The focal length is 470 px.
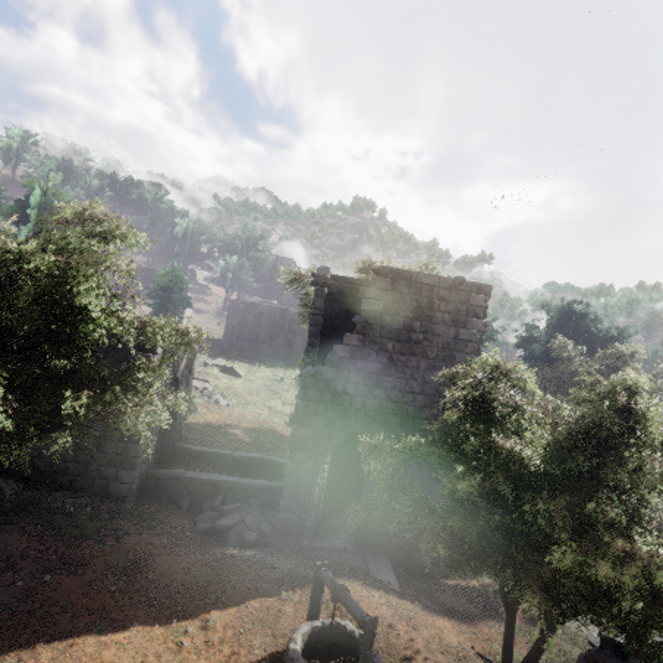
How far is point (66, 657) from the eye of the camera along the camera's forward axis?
9.06 meters

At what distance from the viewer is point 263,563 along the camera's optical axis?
13443 mm

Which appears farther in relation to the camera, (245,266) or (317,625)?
(245,266)

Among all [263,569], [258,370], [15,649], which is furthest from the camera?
[258,370]

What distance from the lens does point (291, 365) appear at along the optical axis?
1965 inches

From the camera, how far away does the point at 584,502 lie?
7.58 m

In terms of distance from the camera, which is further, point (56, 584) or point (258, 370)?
point (258, 370)

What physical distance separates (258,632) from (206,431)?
14.4 m

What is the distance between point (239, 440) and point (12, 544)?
13.0 metres

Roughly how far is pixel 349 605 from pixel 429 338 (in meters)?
8.95

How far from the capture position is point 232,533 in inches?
597

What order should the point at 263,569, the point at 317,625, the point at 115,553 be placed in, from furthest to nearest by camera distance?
the point at 263,569 > the point at 115,553 > the point at 317,625

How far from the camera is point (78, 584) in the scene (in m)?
11.0

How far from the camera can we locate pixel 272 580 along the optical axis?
12.8m

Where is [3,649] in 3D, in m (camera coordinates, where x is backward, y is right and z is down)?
(-8.98, -5.88, 5.77)

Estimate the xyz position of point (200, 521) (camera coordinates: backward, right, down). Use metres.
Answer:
(-15.44, -4.14, 6.14)

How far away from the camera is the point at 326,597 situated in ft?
40.2

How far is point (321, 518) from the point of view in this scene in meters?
18.3

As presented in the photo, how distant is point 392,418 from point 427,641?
21.5 feet

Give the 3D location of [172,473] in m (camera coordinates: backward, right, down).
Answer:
(-16.74, -5.43, 4.95)

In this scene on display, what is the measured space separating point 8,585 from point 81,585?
1358mm

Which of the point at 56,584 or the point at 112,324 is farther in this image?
the point at 56,584

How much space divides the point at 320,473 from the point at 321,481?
1.28ft
